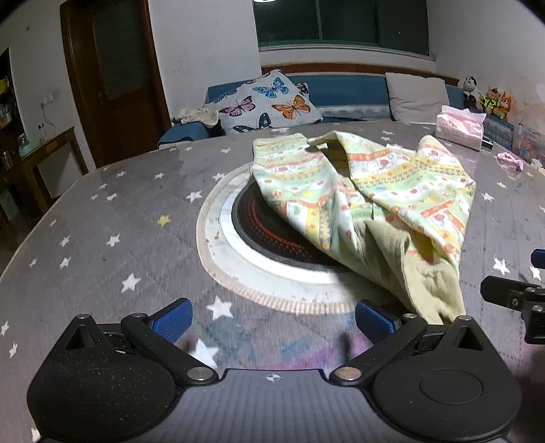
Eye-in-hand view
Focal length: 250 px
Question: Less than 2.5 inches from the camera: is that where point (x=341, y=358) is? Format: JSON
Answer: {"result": false}

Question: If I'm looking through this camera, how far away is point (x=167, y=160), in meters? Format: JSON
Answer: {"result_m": 0.493}

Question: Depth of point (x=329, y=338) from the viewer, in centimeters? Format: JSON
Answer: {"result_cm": 16.9}

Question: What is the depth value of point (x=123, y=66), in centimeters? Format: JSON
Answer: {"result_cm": 152.0}

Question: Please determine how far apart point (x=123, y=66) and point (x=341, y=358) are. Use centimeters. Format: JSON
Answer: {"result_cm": 249.7}

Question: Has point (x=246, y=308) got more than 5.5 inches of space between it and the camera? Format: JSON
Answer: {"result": true}

